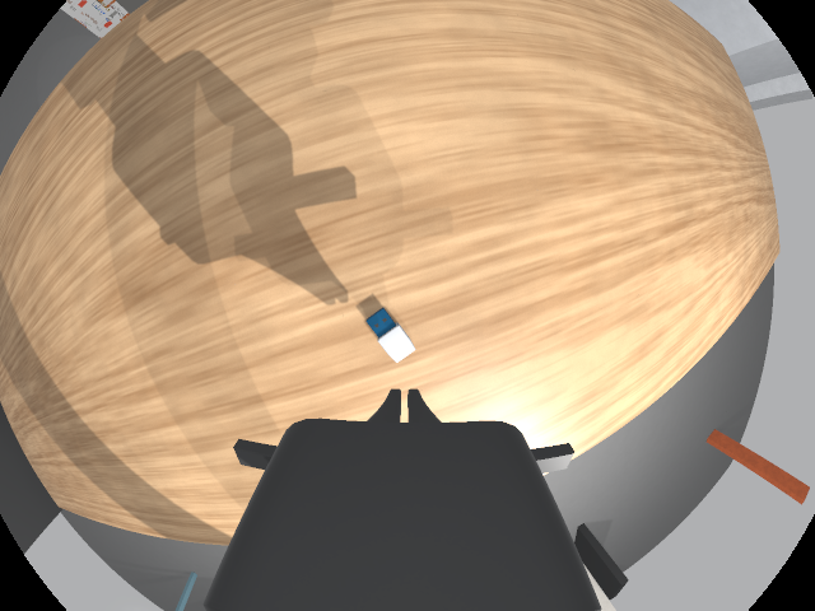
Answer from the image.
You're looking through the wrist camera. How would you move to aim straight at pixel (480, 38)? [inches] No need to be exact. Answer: 2 in to the right and 9 in up, roughly.
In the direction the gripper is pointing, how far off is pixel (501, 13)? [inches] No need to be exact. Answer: About 3 in.
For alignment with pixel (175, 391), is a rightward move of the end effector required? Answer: no
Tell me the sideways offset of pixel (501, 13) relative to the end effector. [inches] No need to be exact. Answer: Around 3 in to the right.
